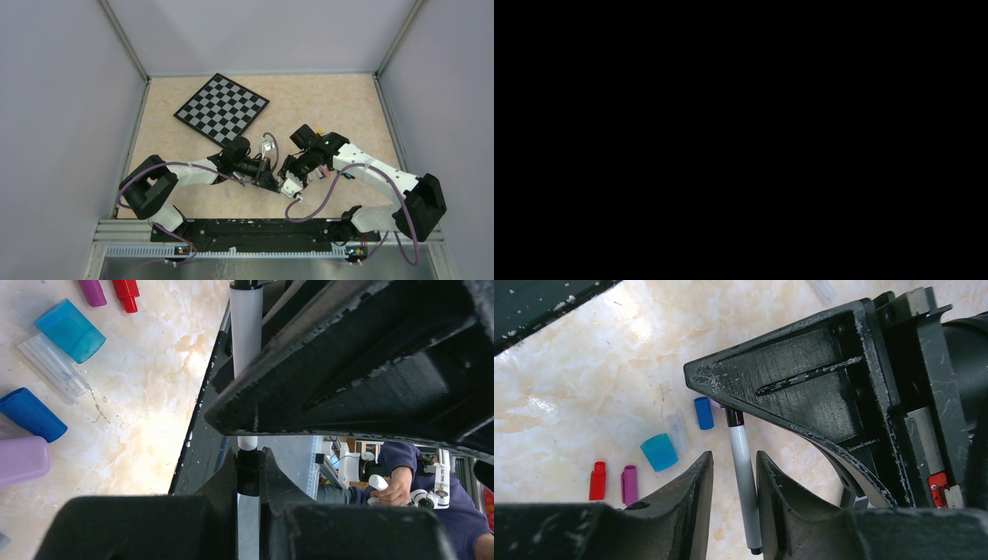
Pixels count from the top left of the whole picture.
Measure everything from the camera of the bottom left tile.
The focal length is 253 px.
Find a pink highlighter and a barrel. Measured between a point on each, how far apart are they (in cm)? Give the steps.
Pink highlighter: pixel (22, 461), depth ≈ 13.0 cm
Barrel: pixel (246, 327), depth ≈ 7.7 cm
Gap in the image plane ≈ 12.8 cm
Depth gap = 13.0 - 7.7 = 5.3 cm
Distance = √(gap in the image plane² + depth gap²) = √(12.8² + 5.3²) = 13.9 cm
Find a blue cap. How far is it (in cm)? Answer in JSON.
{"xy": [31, 414], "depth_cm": 13.6}
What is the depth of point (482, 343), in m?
0.061
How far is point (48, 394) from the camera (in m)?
0.154
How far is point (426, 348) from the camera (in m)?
0.065
